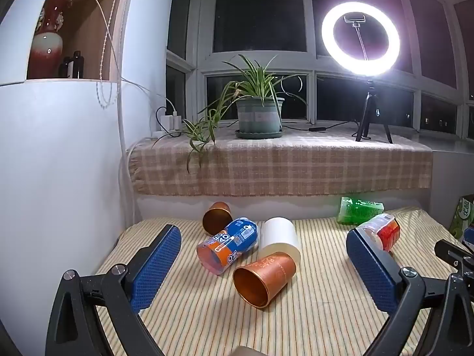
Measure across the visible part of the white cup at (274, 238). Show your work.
Actual size ≈ 7.4 cm
Opposite edges: (259, 235), (300, 245)
Apparent size = √((300 − 259)² + (245 − 235)²) = 42 px
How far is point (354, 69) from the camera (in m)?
0.496
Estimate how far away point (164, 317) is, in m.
0.212
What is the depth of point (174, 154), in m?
0.465
